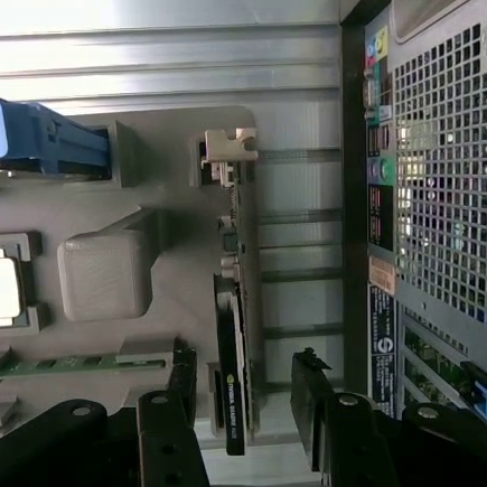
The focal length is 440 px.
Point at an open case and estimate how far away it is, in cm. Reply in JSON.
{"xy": [474, 178], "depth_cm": 16.7}
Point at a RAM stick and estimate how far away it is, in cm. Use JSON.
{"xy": [71, 362], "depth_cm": 28.0}
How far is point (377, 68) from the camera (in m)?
0.248
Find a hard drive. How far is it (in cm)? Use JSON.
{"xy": [48, 140], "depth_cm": 15.1}
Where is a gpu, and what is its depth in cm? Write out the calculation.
Position in the image: (232, 334)
Edge pixels: (226, 278), (239, 454)
Span in the image = √((239 - 226)² + (454 - 278)²) = 176 px
Actual span ≈ 9.4 cm
Depth = focal length · actual span / span in the image = 440 · 9.4 / 176 = 23.5 cm
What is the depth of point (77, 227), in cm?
28.4
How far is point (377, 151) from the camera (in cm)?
25.5
